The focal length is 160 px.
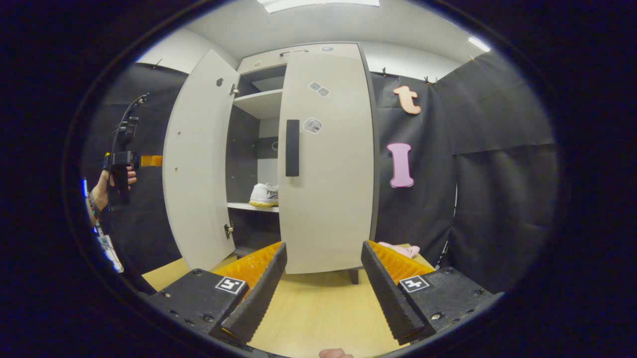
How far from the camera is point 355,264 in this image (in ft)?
1.343

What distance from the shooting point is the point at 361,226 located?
0.411 m

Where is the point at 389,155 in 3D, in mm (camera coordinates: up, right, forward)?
(190, 436, 906)

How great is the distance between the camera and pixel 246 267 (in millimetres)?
92

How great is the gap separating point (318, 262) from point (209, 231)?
13.49 inches

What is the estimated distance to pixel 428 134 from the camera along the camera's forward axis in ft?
2.800

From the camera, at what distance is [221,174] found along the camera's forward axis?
464 millimetres

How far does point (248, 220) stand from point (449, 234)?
1323 millimetres

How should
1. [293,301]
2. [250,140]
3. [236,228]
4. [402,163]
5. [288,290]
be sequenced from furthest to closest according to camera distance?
[402,163] → [250,140] → [236,228] → [288,290] → [293,301]

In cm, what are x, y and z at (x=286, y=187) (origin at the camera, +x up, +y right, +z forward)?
(-1.3, -8.1, 38.4)

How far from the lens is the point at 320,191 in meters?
0.396

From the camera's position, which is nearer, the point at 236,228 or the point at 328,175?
the point at 328,175

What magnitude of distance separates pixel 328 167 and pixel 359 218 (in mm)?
173

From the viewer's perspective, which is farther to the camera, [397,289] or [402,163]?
[402,163]

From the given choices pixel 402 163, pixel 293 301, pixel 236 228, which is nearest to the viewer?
pixel 293 301

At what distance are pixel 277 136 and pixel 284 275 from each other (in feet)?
2.303

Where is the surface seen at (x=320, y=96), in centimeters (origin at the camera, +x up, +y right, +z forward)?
(26.8, 0.2, 38.1)

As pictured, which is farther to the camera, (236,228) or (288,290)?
(236,228)

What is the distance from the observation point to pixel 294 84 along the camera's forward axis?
369 mm

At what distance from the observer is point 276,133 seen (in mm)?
737

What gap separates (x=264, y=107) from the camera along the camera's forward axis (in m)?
0.574

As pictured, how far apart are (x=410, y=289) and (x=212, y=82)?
644 mm

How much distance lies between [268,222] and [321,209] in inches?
16.77
